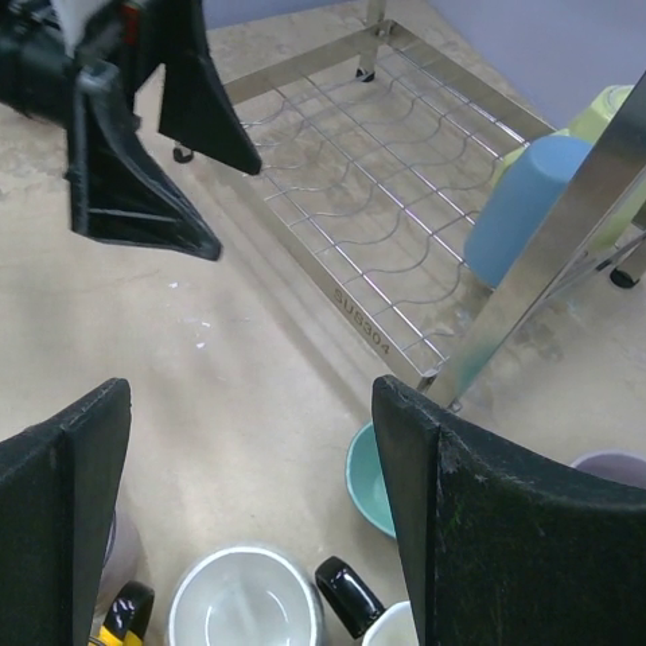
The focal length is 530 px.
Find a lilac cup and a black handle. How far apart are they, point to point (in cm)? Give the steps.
Lilac cup: pixel (623, 467), depth ~ 32.5 cm
Black handle: pixel (357, 606), depth ~ 26.9 cm
Difference across the image ~ 18.6 cm
Depth difference = 32.5 - 26.9 = 5.6 cm
Straight-line distance = sqrt(difference across the image**2 + depth difference**2) = sqrt(18.6**2 + 5.6**2) = 19.4 cm
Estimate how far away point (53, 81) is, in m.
0.275
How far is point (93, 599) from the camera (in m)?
0.116
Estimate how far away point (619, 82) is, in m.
0.525
